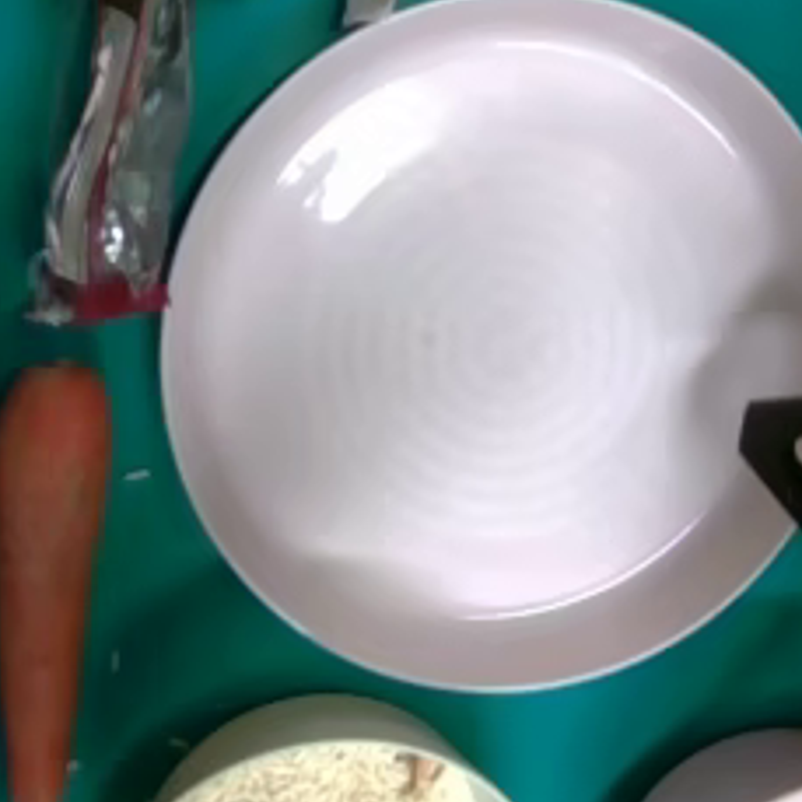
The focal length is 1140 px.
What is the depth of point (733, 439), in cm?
33.0
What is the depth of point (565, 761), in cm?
33.9
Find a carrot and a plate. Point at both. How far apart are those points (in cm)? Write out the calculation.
Carrot: at (54, 422), depth ≈ 27.7 cm
Plate: at (513, 253), depth ≈ 31.2 cm
Difference across the image ≈ 12.3 cm
Depth difference = 31.2 - 27.7 = 3.5 cm
Distance = sqrt(difference across the image^2 + depth difference^2) = sqrt(12.3^2 + 3.5^2) = 12.8 cm
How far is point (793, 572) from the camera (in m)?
0.341
